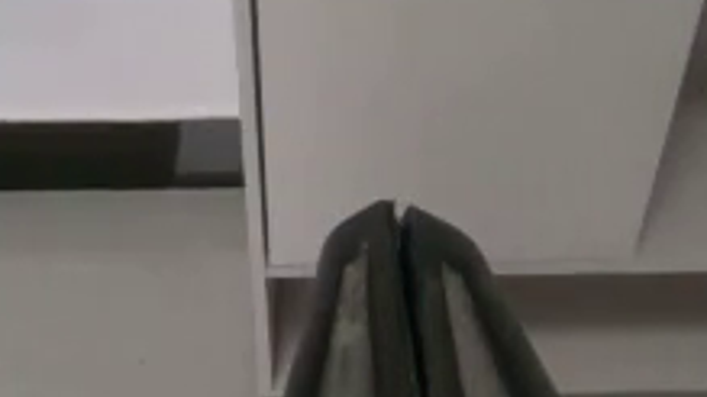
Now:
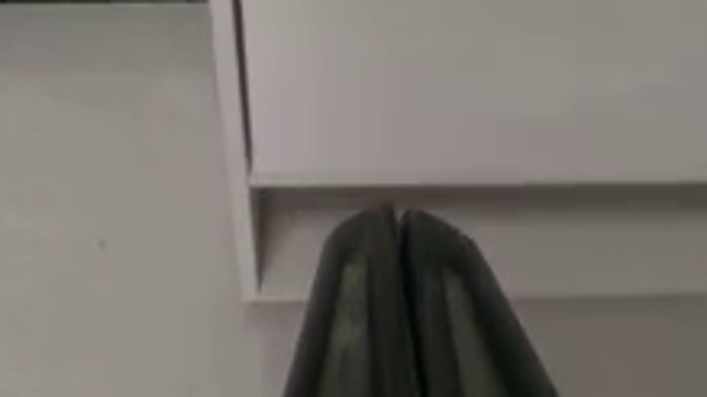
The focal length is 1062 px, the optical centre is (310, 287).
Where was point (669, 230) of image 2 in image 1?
[611, 340]
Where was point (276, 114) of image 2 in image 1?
[286, 209]
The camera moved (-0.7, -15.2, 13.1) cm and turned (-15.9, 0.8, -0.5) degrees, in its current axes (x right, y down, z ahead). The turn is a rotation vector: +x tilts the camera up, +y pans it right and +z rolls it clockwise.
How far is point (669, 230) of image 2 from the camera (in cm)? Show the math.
Match in image 1: (611, 340)
Lens distortion: small
With the camera's turn undone = (611, 340) rotated by (15.9, -0.8, 0.5) degrees = (603, 44)
Parallax in y = 44 - 230 = -186 px
Pixels from centre = 44 - 287 = -243 px
Depth = (focal length · move down - pixels from centre · move ahead) / parallax = (1062 · (-15.2) - (-243) · 13.1) / (-186) = (-16142.4 - (-3183.3)) / (-186) = -12959.1 / (-186) = 69.7 cm
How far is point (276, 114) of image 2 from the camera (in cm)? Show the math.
Match in image 1: (286, 209)
Lens distortion: small
With the camera's turn undone = (286, 209) rotated by (15.9, -0.8, 0.5) degrees = (271, -102)
Parallax in y = -102 - 114 = -216 px
Pixels from centre = -102 - 287 = -389 px
Depth = (focal length · move down - pixels from centre · move ahead) / parallax = (1062 · (-15.2) - (-389) · 13.1) / (-216) = (-16142.4 - (-5095.9)) / (-216) = -11046.5 / (-216) = 51.1 cm
